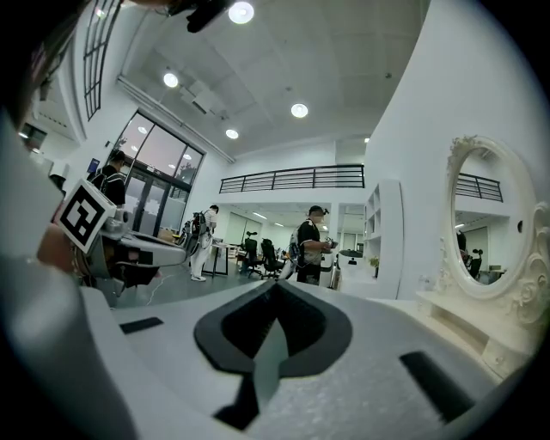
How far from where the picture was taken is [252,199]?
16.308 feet

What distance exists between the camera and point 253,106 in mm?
3928

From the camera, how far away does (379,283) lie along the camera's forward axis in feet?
3.312

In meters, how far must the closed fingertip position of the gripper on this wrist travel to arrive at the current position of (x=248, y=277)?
3.479

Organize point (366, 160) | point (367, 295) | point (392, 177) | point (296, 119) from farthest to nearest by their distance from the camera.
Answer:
point (296, 119), point (366, 160), point (392, 177), point (367, 295)

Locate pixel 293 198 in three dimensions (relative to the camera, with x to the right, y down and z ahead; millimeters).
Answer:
(553, -505, 4197)

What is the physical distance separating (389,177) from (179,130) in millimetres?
7013

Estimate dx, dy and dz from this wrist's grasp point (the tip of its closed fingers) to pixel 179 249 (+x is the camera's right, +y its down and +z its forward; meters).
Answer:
(-0.141, 0.001, 0.058)

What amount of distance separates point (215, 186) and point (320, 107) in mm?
5726

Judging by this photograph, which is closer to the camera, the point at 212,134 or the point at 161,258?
the point at 161,258

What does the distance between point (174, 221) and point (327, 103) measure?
738.4cm

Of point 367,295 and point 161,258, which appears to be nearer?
point 161,258

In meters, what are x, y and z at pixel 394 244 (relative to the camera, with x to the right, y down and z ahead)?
(1.218, 0.313, 1.034)

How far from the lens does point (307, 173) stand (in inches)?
170.56

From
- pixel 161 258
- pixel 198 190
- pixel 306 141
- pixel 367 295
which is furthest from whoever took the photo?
pixel 198 190

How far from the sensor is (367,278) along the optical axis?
1226 millimetres

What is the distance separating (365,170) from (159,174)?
7199 mm

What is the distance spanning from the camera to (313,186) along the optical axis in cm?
409.6

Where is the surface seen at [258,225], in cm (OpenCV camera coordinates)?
(-97.3, 59.9, 673.2)

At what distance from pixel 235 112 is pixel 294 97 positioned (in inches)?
93.46

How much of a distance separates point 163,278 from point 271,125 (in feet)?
19.421

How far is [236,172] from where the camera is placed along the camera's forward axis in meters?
5.994

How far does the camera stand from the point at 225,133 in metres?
5.241

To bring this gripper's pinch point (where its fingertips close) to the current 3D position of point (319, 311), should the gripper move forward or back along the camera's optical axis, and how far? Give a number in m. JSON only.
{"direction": "back", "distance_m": 0.043}

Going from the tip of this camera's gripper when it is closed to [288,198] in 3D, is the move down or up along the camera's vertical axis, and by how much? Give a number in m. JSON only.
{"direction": "up", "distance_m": 0.567}

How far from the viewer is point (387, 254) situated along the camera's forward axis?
1.046m

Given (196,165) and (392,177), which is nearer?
(392,177)
